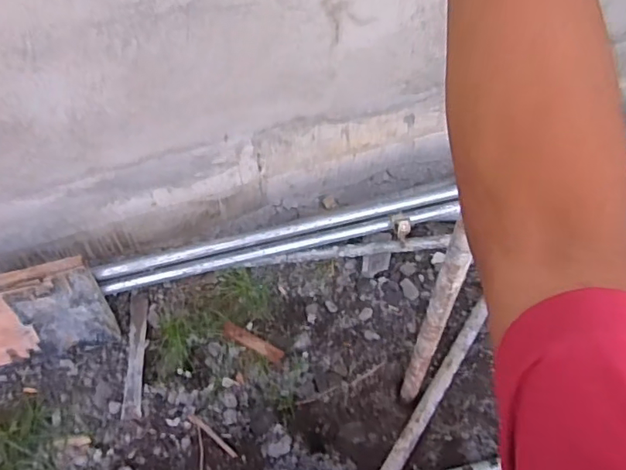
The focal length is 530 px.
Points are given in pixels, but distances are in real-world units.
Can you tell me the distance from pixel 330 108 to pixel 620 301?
161.3cm

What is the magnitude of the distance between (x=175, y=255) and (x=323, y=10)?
0.91m

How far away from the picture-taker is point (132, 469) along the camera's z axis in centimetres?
163.1

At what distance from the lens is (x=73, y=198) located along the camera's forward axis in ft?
5.47

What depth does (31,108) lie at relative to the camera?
4.442 ft

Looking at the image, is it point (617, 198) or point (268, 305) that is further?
point (268, 305)

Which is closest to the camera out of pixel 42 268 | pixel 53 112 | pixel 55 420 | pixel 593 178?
pixel 593 178

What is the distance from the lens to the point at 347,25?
61.26 inches

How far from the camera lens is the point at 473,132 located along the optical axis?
0.945 ft

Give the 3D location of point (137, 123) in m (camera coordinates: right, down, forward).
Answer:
(-0.527, -0.334, 1.547)

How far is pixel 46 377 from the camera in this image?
1.77 m

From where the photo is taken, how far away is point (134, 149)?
5.305 feet

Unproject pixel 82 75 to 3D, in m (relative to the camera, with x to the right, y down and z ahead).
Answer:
(-0.606, -0.418, 1.342)

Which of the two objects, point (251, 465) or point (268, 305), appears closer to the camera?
point (251, 465)

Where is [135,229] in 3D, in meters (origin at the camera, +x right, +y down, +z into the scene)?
(-0.635, -0.020, 1.870)

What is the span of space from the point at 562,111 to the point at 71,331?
1763 mm

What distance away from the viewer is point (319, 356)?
1834 millimetres

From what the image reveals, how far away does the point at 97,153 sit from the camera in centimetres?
157.4

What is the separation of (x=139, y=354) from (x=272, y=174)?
78.1 centimetres

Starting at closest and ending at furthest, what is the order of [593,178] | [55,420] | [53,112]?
[593,178] → [53,112] → [55,420]

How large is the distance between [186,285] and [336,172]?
719 mm

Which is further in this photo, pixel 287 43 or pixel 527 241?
pixel 287 43

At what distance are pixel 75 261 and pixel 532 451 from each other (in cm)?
152.6
